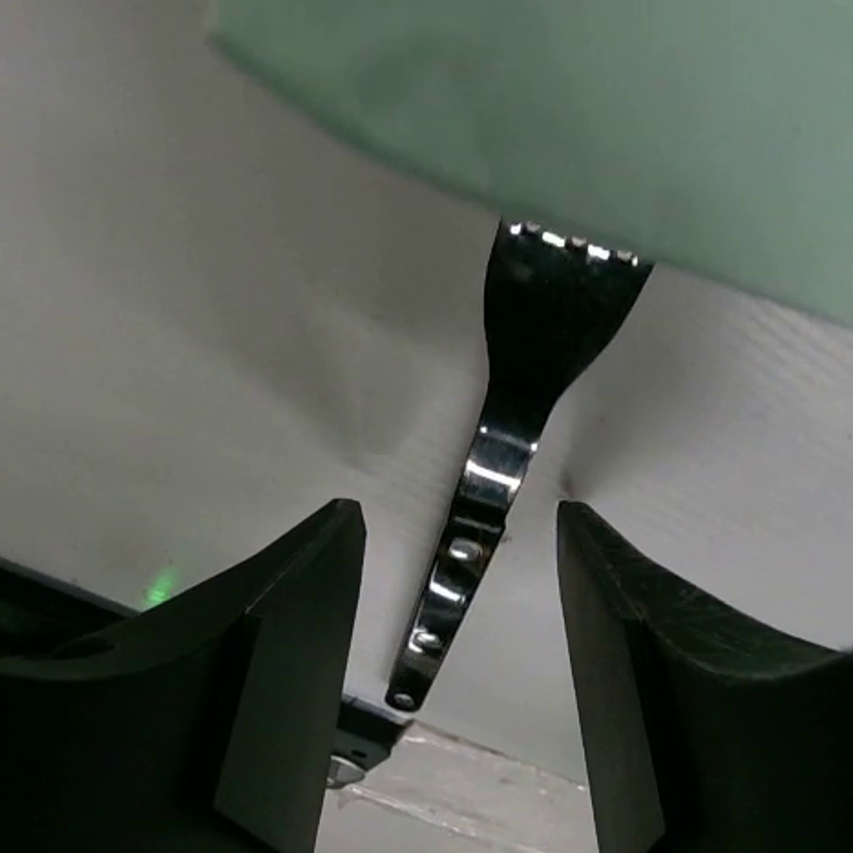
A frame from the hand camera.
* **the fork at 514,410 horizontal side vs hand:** right
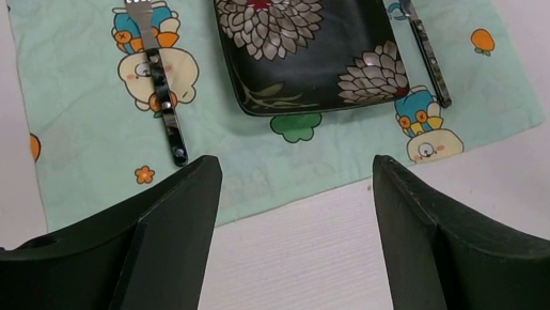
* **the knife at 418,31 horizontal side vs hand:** right
